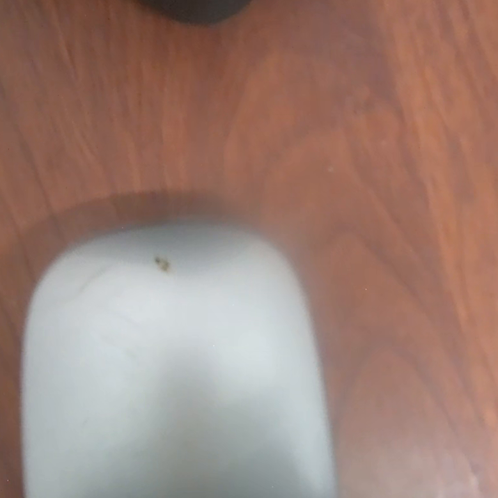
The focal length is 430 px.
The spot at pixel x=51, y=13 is 0.0 cm above the table.
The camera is 9.9 cm above the table.
